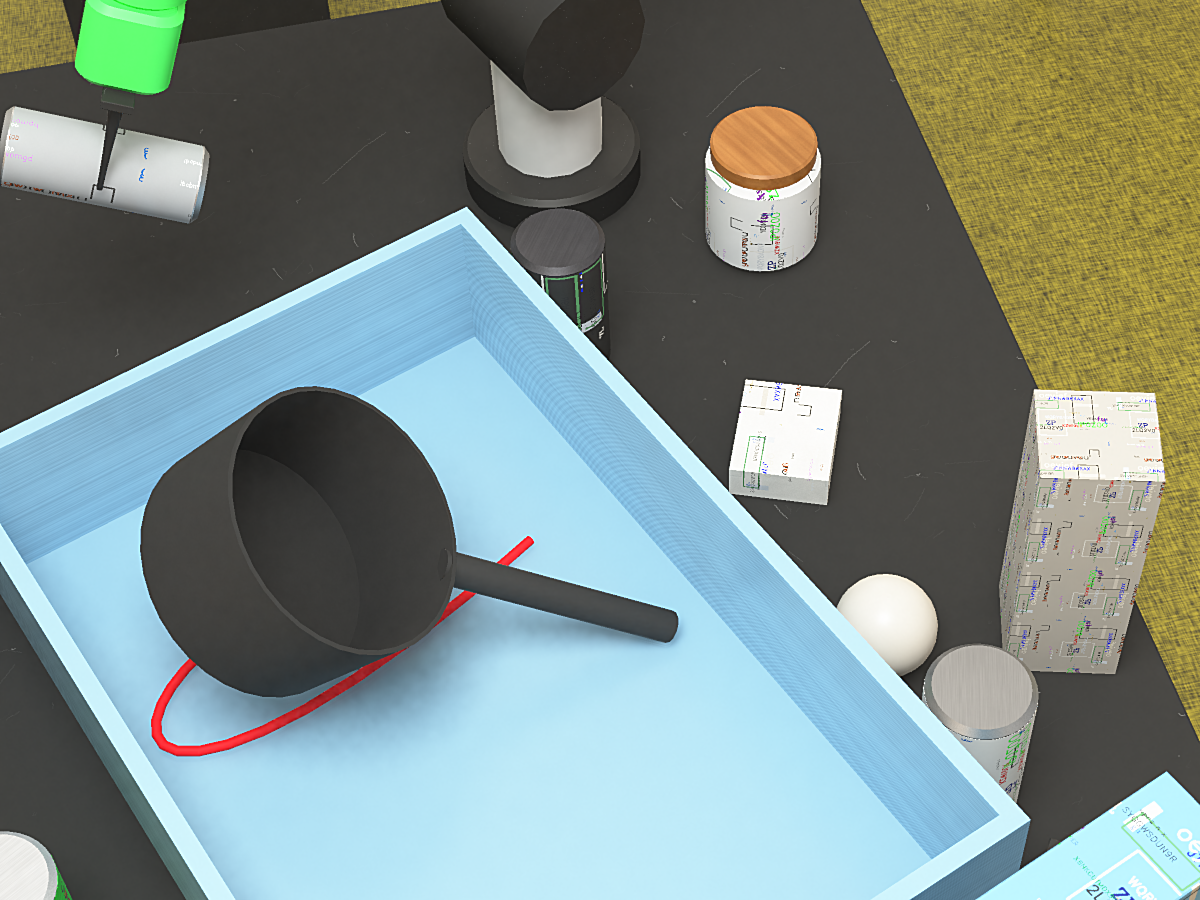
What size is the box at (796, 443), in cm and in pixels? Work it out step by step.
Real span ≈ 6.9 cm
Edges: (735, 435), (834, 448)
Apparent span = sqrt((834 - 735)^2 + (448 - 435)^2) = 100 px
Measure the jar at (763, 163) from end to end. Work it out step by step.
Real span ≈ 12.2 cm
Edges: (763, 106), (763, 270)
Apparent span = 270 - 106 = 164 px
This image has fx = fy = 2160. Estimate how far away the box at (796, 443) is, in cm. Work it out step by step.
Depth = focal length * real span / apparent span = 2160 * 6.9 / 100 = 149.0 cm
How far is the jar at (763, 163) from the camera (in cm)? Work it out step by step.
Depth = focal length * real span / apparent span = 2160 * 12.2 / 164 = 160.7 cm
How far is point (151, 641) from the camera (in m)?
1.44
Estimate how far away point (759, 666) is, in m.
1.41
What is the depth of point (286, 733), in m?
1.39
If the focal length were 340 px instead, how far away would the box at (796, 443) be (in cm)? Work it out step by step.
Depth = focal length * real span / apparent span = 340 * 6.9 / 100 = 23.5 cm
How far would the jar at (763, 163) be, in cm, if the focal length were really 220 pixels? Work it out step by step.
Depth = focal length * real span / apparent span = 220 * 12.2 / 164 = 16.4 cm
